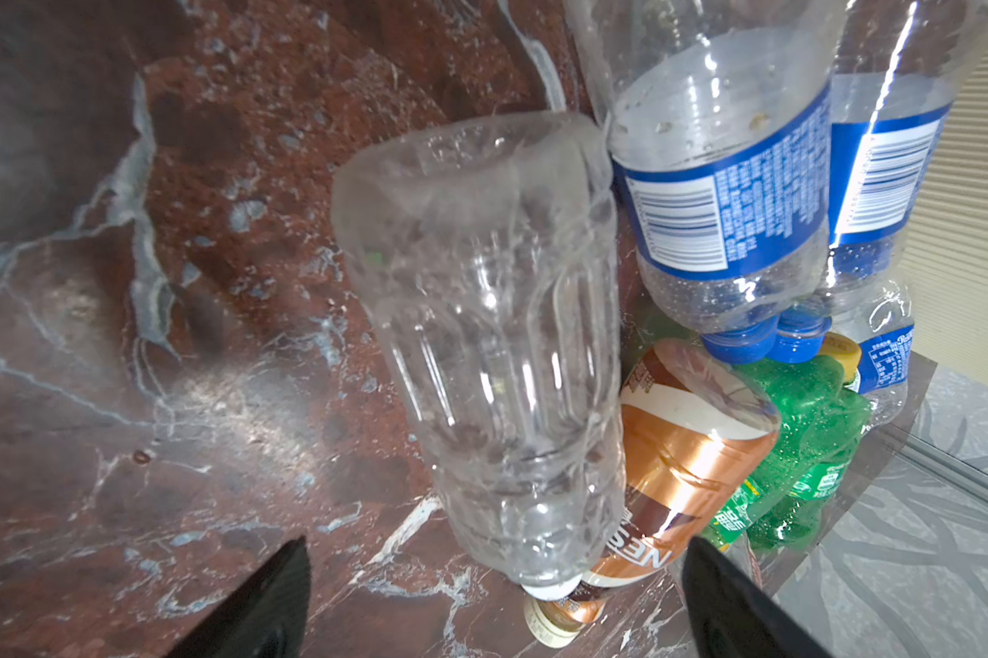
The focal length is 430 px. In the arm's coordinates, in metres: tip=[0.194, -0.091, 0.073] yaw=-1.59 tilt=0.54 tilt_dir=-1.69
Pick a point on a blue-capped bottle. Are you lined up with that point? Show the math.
Blue-capped bottle: at (704, 26)
Where the gripper would land: (388, 392)
Gap right in the image: about 0.053 m
Gap up in the image: about 0.097 m
Image right, in the arm's axes = (cos(yaw), sin(yaw)) = (cos(-1.59), sin(-1.59)) = (-0.019, -1.000)
Image up, in the arm's axes = (-sin(yaw), cos(yaw)) = (1.000, -0.019)
Move = gap right * image right + gap up * image up = 0.053 * (-0.019, -1.000) + 0.097 * (1.000, -0.019) = (0.096, -0.055) m
New position = tip + move = (0.194, -0.091) + (0.096, -0.055) = (0.290, -0.146) m
Distance to move = sqrt(0.096^2 + (-0.055)^2) = 0.111 m
Lined up (within 0.02 m)? 0.111 >= 0.02, so no
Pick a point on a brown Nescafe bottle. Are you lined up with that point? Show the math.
Brown Nescafe bottle: at (700, 422)
Where the gripper would land: (388, 392)
Gap right in the image: about 0.099 m
Gap up in the image: about -0.018 m
Image right, in the arm's axes = (cos(yaw), sin(yaw)) = (cos(-1.59), sin(-1.59)) = (-0.019, -1.000)
Image up, in the arm's axes = (-sin(yaw), cos(yaw)) = (1.000, -0.019)
Move = gap right * image right + gap up * image up = 0.099 * (-0.019, -1.000) + (-0.018) * (1.000, -0.019) = (-0.020, -0.099) m
New position = tip + move = (0.194, -0.091) + (-0.020, -0.099) = (0.174, -0.190) m
Distance to move = sqrt((-0.020)^2 + (-0.099)^2) = 0.101 m
Lined up (within 0.02 m)? 0.101 >= 0.02, so no
